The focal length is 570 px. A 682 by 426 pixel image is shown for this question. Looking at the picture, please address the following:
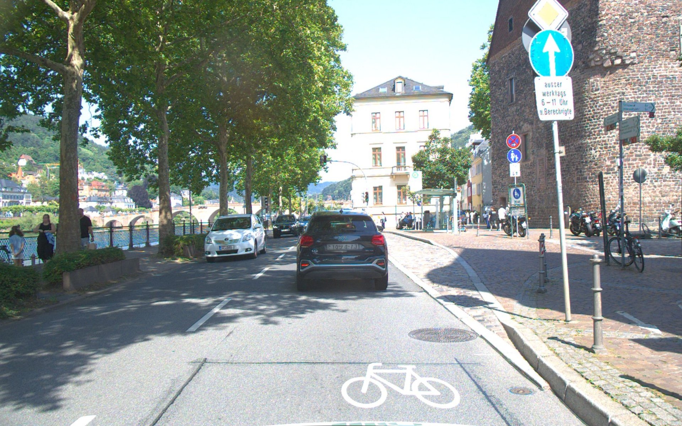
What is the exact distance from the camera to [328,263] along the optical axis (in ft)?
34.0

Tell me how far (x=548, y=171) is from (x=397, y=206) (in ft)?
82.4

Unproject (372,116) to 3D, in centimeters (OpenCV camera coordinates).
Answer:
(294, -1007, 6533)

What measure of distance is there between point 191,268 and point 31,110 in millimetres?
8748

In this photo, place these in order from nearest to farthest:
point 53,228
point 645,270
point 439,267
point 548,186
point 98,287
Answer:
point 645,270 < point 98,287 < point 439,267 < point 53,228 < point 548,186

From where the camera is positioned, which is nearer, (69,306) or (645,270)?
(69,306)

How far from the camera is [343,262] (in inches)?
405

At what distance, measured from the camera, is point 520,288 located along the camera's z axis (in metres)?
10.4

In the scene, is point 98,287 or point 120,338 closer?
point 120,338

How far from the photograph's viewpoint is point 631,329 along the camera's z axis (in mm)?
6123

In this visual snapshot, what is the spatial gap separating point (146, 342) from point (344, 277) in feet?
13.8

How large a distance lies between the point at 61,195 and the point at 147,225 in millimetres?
16239

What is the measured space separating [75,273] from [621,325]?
1112 cm

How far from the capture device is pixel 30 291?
1075 cm

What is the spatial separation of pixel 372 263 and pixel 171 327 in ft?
12.7

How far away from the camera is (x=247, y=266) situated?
678 inches

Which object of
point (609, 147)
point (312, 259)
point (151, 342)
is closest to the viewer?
point (151, 342)

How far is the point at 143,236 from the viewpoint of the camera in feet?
97.3

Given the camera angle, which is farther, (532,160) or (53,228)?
(532,160)

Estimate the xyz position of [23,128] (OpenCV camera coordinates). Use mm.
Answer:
(-10497, -2500, 18626)

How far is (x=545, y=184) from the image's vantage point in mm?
41787

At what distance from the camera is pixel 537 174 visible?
42.8 m

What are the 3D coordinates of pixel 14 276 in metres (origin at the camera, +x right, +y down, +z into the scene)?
(-5.88, 1.13, 10.15)
